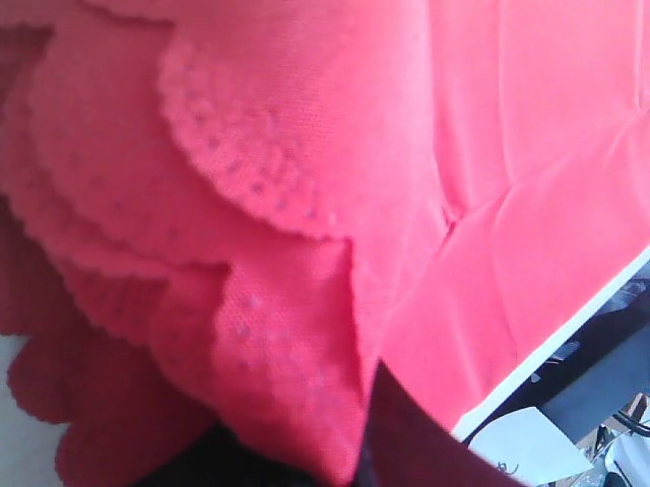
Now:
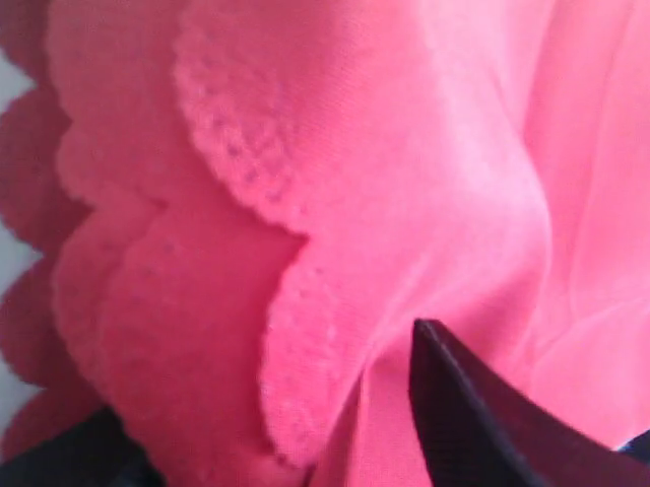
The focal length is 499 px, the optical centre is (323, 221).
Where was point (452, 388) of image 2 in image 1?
on the gripper
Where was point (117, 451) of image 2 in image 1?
on the gripper
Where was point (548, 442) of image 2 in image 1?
on the gripper
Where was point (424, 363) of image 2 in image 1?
on the gripper
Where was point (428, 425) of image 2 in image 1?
on the gripper
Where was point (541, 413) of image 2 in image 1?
on the gripper
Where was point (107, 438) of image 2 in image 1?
on the gripper
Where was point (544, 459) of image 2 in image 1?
on the gripper
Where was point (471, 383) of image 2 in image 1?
on the gripper
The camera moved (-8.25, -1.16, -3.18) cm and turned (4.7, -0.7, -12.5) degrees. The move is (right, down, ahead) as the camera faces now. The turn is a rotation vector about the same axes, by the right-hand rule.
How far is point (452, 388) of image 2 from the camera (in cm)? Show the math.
Same point in image 1: it moves with the camera, so can't triangulate
Estimated depth ~ 9.0 cm
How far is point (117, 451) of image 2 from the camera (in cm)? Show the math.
Same point in image 1: it moves with the camera, so can't triangulate
Estimated depth ~ 6.5 cm
